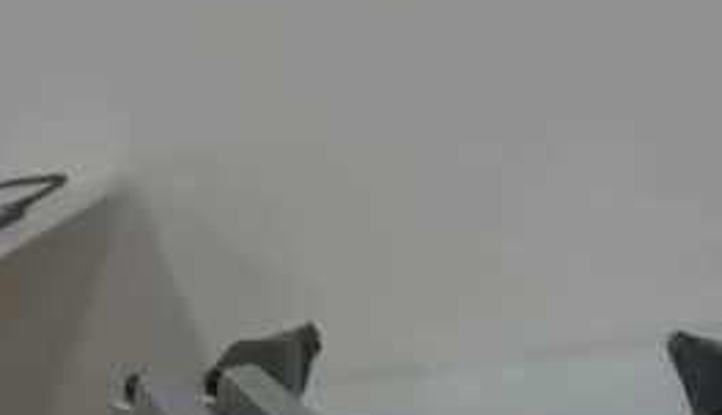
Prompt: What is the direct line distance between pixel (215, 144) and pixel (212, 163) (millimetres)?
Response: Straight line: 16 millimetres.

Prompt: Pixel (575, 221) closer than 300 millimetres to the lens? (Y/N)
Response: N

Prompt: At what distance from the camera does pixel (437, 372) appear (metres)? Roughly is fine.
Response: 0.76 metres or so.

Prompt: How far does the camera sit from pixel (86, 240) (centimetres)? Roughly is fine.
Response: I'd say 80 centimetres.

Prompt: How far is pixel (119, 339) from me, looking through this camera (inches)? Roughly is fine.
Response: That's 32 inches.

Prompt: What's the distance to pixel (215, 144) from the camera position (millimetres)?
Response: 753 millimetres from the camera.

